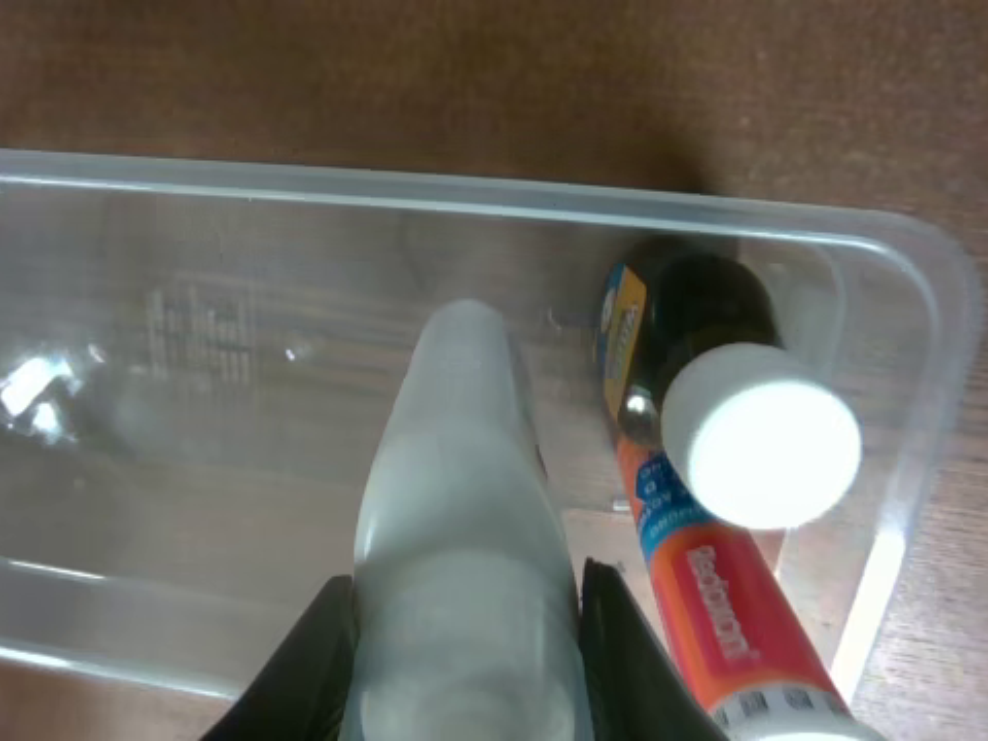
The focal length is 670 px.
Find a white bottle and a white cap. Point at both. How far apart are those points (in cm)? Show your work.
White bottle: pixel (466, 659), depth: about 7.5 cm
White cap: pixel (758, 429), depth: about 11.2 cm
Difference in the image plane: about 5.6 cm
Depth difference = 11.2 - 7.5 = 3.7 cm
Distance = sqrt(difference in the image plane^2 + depth difference^2) = sqrt(5.6^2 + 3.7^2) = 6.7 cm
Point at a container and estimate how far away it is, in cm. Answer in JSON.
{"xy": [95, 336], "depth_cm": 25.9}
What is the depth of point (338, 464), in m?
0.260
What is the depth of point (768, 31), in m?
0.193
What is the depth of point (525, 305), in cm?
22.8
